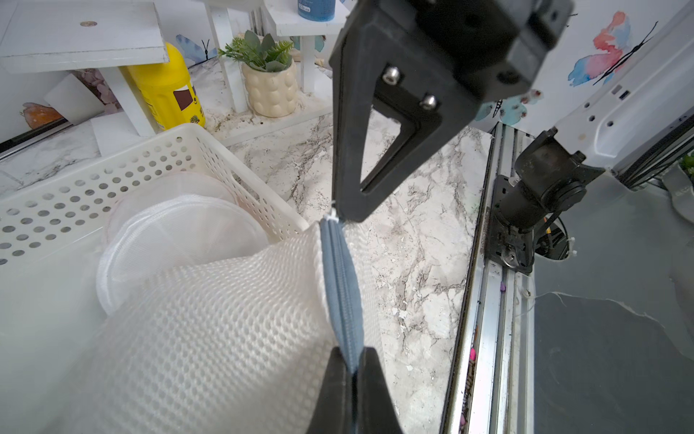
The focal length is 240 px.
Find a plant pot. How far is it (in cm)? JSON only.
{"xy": [271, 88], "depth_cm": 44.4}
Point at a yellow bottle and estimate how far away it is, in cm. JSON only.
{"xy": [162, 80], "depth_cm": 34.7}
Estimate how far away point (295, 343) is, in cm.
9.1
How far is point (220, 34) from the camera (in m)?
0.38
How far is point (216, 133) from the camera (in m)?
0.44
